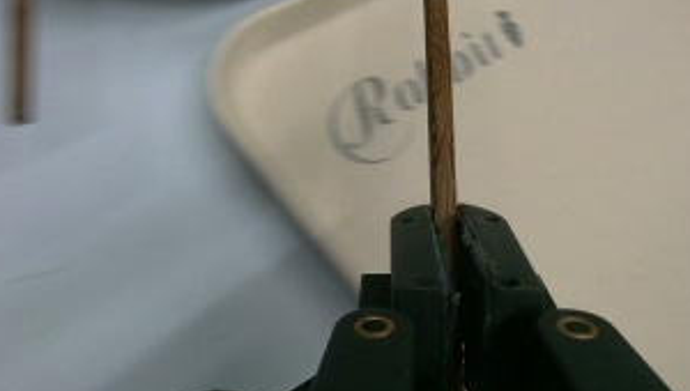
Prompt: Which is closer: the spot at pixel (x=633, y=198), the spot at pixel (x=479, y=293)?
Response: That's the spot at pixel (x=479, y=293).

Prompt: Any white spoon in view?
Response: No

